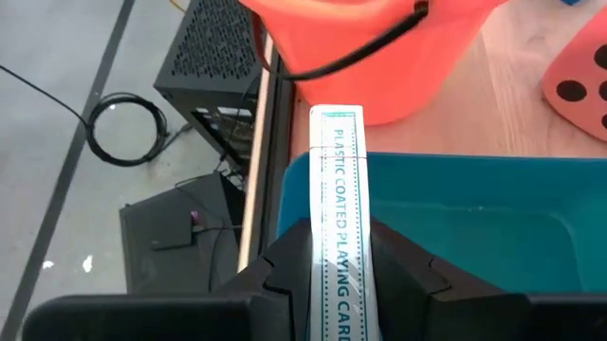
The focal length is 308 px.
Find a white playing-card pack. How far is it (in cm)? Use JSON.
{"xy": [337, 191], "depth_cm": 9.8}
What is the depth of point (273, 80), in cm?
25.2
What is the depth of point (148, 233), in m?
0.621
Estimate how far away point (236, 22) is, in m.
0.702
